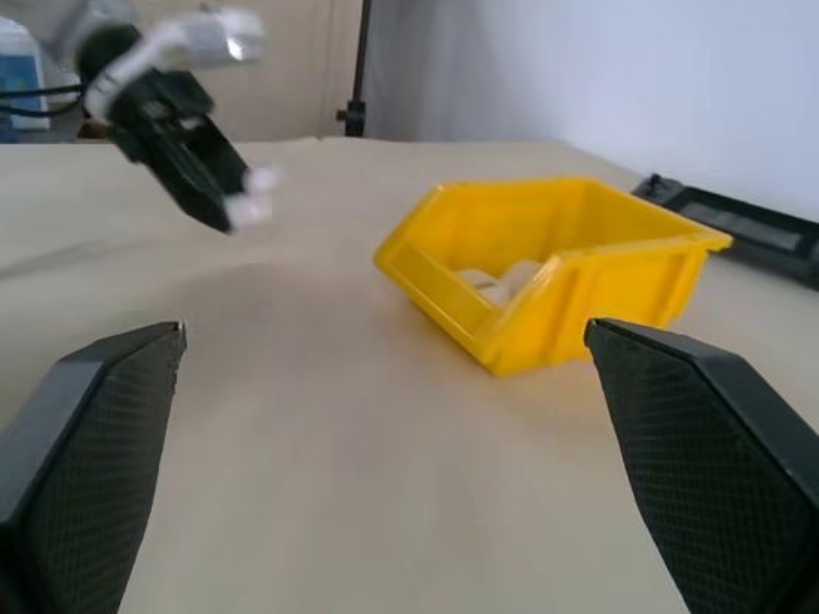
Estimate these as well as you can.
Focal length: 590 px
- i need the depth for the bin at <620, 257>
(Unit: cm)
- 32.0 centimetres.
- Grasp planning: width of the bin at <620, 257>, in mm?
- 190 millimetres.
